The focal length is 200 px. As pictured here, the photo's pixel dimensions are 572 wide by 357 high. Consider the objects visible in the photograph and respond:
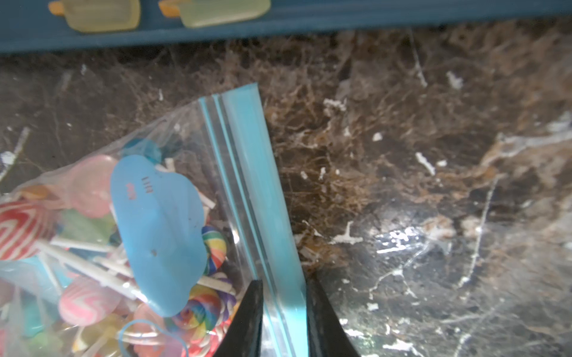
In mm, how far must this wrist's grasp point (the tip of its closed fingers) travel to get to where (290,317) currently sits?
16

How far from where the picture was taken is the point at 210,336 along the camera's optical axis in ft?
0.298

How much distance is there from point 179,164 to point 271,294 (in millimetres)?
72

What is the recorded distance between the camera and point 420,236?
0.083 m

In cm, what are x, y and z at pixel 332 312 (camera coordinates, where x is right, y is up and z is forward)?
(1.8, -4.6, 7.3)

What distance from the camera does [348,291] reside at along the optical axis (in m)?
0.095

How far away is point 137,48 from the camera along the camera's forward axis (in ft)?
0.264

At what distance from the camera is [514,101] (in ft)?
0.221

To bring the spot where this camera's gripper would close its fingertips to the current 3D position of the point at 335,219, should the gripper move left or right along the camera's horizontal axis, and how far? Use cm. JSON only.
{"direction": "right", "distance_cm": 2.2}

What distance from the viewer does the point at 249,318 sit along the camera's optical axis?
7.1 cm

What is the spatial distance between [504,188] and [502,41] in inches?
1.88

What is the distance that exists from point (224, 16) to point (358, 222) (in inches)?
3.34

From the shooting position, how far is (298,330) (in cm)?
10.1

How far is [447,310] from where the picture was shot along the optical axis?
90mm

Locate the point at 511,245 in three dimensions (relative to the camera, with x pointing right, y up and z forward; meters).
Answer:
(0.091, -0.025, 0.079)

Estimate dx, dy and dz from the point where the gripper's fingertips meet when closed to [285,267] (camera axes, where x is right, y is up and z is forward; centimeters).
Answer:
(0.1, 1.1, -0.1)

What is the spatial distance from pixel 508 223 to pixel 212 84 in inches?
4.99

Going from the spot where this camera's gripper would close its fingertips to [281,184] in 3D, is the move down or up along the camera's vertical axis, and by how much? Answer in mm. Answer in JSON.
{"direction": "up", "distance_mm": 48}

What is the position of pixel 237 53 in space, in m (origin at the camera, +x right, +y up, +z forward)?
(-0.017, 0.044, 0.076)

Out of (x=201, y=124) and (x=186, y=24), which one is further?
(x=201, y=124)

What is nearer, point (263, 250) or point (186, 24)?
point (186, 24)

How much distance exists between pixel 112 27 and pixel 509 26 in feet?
0.442

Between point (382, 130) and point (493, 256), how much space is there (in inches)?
2.65

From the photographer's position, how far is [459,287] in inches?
3.41
